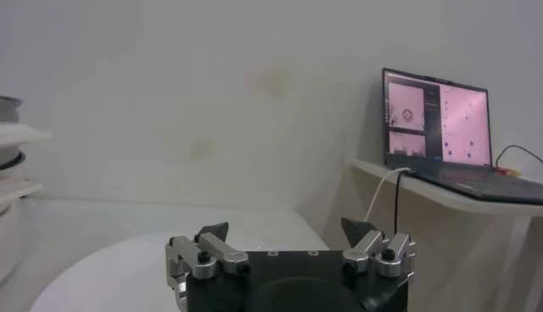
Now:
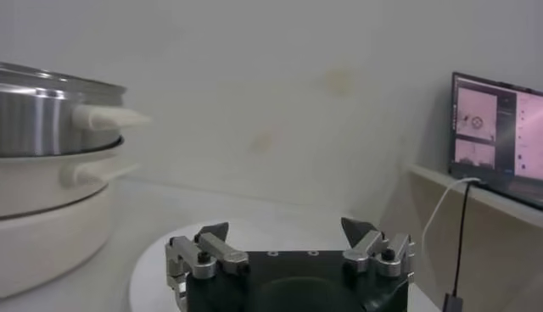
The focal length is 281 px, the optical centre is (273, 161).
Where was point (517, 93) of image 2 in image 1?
[440, 86]
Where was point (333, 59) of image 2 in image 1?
[267, 60]
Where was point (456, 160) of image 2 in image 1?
[391, 152]
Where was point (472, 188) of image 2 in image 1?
[402, 178]
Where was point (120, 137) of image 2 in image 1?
[19, 155]
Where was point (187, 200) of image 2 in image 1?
[120, 216]
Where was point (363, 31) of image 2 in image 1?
[294, 31]
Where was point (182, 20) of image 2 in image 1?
[101, 24]
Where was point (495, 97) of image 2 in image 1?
[421, 90]
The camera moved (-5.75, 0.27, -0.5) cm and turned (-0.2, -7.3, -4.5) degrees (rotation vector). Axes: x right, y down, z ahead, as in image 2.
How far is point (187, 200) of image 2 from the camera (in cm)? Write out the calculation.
In image 1: (120, 216)
Lens distortion: small
With the camera's turn undone = (120, 216) rotated by (0.2, 7.3, 4.5) degrees = (160, 202)
Parallax in x = 160 - 187 = -27 px
Pixels from centre = 160 - 273 = -113 px
Depth = (focal length * move right - pixels from centre * move ahead) / parallax = (281 * (-5.75) - (-113) * (-0.5)) / (-27) = (-1615.75 - 56.5) / (-27) = -1672.25 / (-27) = 61.9 cm
